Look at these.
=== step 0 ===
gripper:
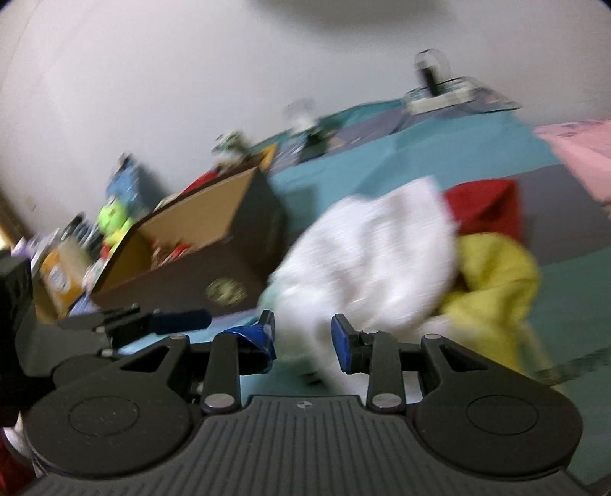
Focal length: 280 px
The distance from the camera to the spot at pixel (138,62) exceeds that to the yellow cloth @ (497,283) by 443 millimetres.
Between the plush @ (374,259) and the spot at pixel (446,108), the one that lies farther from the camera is the spot at pixel (446,108).
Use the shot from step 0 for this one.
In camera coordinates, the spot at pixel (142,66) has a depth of 620 millimetres.
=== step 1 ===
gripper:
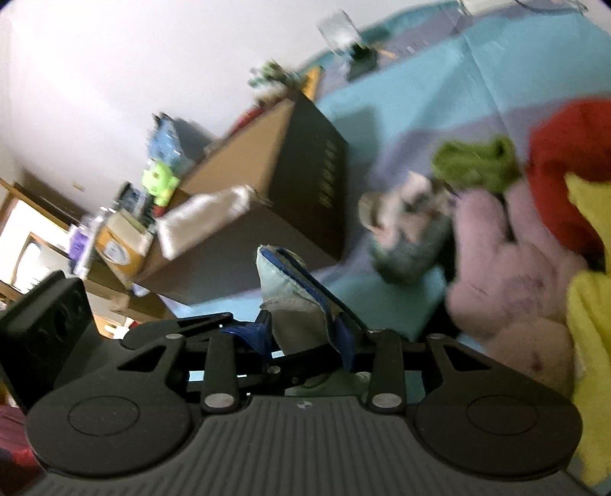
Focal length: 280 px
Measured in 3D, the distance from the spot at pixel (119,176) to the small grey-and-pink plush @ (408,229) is 1463 millimetres.
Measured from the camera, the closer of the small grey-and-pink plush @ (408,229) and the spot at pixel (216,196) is the small grey-and-pink plush @ (408,229).
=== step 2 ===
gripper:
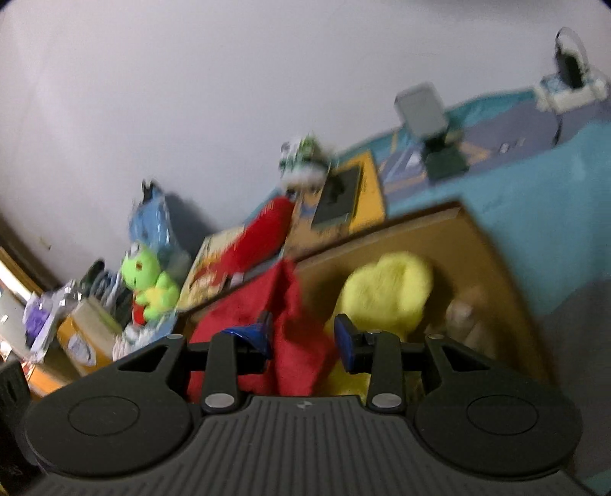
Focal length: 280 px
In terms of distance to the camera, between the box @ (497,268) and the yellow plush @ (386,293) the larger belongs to the yellow plush.
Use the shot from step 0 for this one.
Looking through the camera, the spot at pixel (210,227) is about 511 millimetres away.
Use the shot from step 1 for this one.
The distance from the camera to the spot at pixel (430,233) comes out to 189 millimetres.
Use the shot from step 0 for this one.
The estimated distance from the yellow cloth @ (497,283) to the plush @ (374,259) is 93 millimetres.
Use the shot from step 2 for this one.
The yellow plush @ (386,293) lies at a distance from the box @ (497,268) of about 99 millimetres.
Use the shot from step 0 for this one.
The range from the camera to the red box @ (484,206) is 191 millimetres.
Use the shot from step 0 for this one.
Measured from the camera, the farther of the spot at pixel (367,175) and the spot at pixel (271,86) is the spot at pixel (271,86).
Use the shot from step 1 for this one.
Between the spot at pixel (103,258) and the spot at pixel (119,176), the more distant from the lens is the spot at pixel (119,176).
